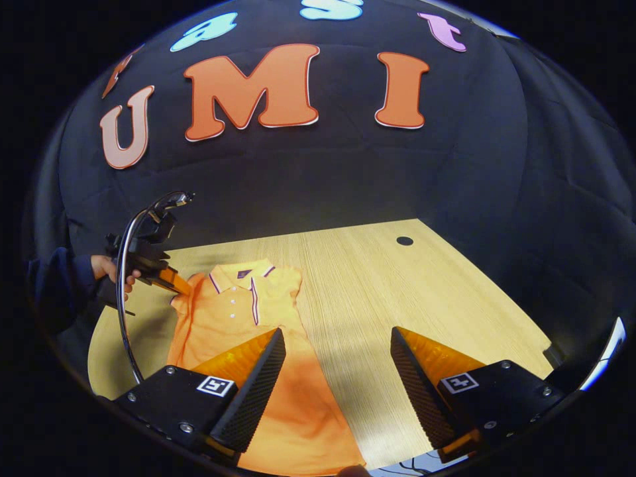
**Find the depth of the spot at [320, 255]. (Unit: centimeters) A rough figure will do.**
It's about 57 cm away.

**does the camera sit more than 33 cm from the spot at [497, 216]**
yes

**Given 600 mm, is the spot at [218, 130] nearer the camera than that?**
yes

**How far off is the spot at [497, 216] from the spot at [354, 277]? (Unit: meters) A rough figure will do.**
roughly 0.58 m

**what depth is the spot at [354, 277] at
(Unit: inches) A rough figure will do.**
About 19 in.

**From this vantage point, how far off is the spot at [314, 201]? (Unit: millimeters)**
Roughly 627 mm from the viewpoint.

